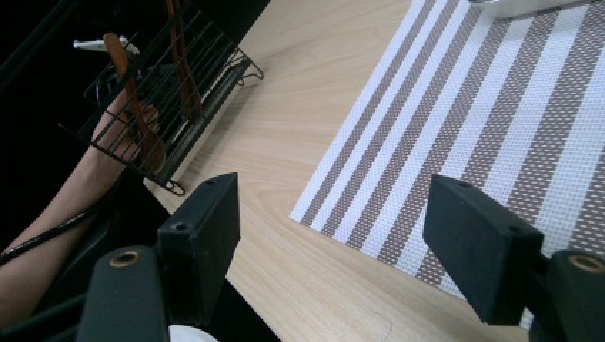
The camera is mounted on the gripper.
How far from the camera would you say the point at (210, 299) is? The point at (210, 299) sits about 7.7 centimetres away.
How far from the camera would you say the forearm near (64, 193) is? The forearm near (64, 193) sits about 44.4 centimetres away.
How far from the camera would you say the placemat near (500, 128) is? The placemat near (500, 128) sits about 14.5 centimetres away.
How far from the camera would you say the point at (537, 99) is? The point at (537, 99) sits about 14.0 centimetres away.
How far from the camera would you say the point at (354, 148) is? The point at (354, 148) sits about 21.2 centimetres away.
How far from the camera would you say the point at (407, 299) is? The point at (407, 299) sits about 13.2 centimetres away.
